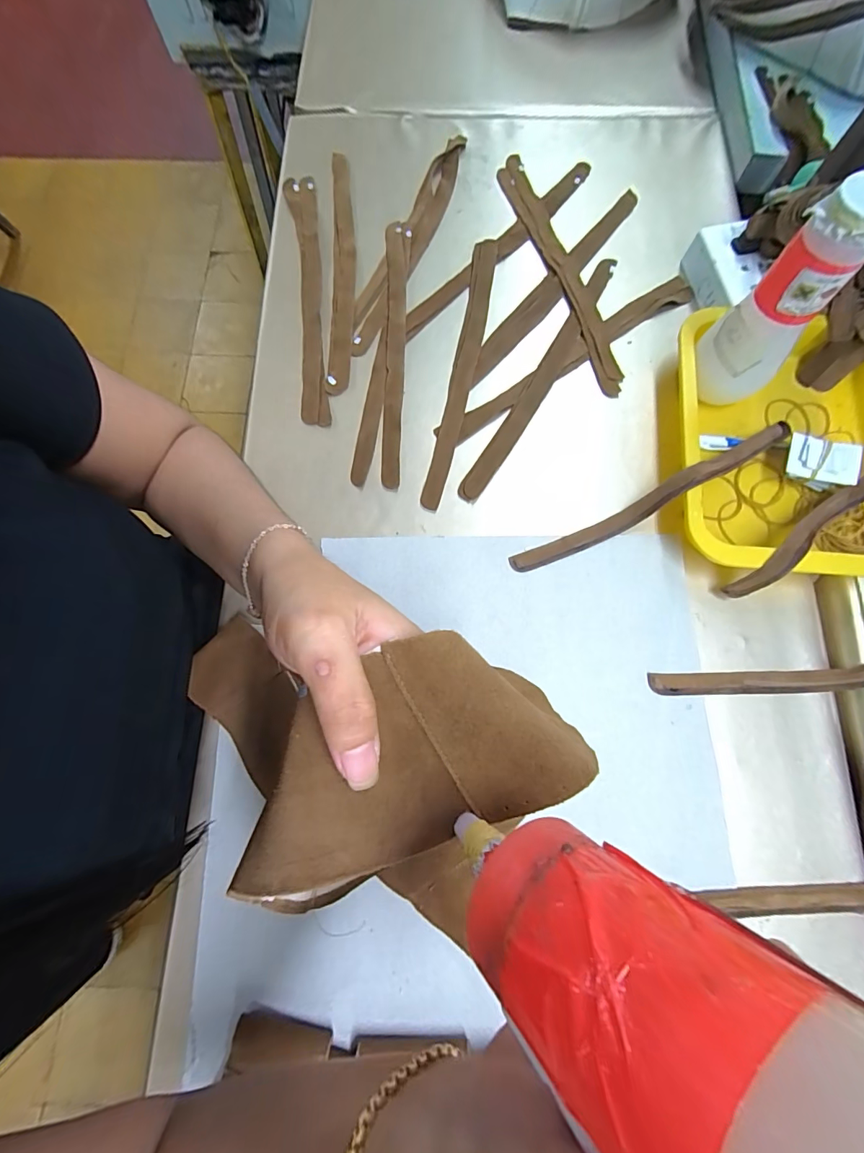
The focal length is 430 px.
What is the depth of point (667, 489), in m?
0.373
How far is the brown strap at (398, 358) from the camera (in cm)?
44.1
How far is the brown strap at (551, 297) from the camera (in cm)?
46.5
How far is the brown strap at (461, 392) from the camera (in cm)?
43.6
